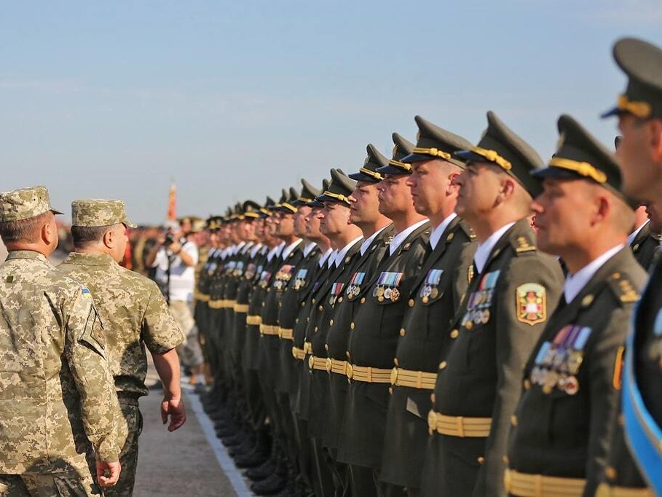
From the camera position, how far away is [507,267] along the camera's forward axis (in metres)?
4.19

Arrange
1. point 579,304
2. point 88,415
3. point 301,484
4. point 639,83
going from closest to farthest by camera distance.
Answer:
point 639,83 → point 579,304 → point 88,415 → point 301,484

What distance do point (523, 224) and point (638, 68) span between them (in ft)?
5.43

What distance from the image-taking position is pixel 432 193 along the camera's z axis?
5.61 metres

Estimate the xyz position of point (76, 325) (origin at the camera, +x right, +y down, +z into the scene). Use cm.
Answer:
(-116, 35, 523)

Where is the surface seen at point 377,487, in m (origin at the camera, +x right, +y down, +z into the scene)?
(0.25, 1.27, 6.15)

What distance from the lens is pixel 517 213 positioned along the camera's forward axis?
457 cm

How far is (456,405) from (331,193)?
3950 mm

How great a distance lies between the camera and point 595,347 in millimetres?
3187

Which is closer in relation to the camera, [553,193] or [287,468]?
[553,193]

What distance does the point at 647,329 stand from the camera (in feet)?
9.09

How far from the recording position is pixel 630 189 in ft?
9.25

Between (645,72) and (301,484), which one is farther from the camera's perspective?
(301,484)

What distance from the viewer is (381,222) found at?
23.4ft

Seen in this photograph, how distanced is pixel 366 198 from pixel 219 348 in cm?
804

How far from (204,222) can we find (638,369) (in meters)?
18.0

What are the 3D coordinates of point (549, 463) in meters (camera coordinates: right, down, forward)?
(0.63, 0.62, 3.32)

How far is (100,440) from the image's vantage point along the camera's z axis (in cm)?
528

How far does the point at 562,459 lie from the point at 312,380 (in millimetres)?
4235

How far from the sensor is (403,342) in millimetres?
5379

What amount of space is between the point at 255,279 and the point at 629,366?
31.1 feet

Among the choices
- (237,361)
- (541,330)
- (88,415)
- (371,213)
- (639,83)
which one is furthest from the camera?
(237,361)

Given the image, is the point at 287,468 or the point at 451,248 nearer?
the point at 451,248
